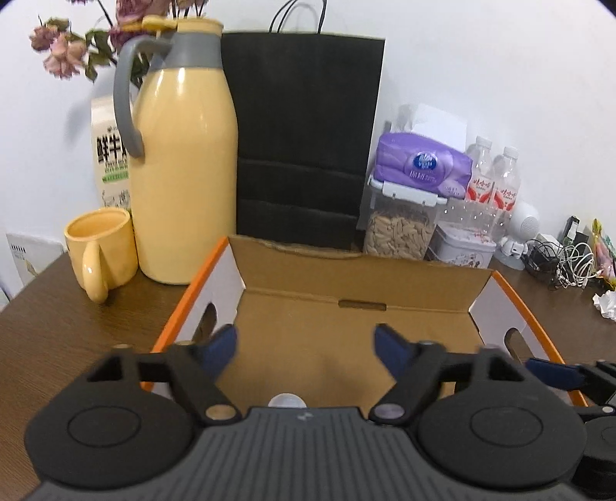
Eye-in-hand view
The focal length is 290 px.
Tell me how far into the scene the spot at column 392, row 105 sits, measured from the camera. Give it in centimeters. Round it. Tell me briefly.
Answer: 44 cm.
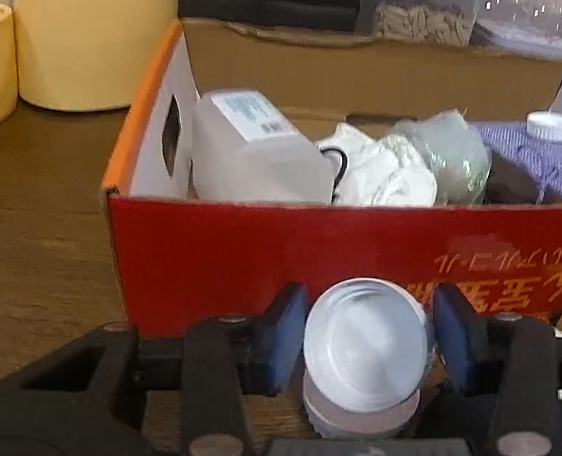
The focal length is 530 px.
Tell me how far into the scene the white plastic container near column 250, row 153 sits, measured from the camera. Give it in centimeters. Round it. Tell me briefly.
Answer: 21 cm.
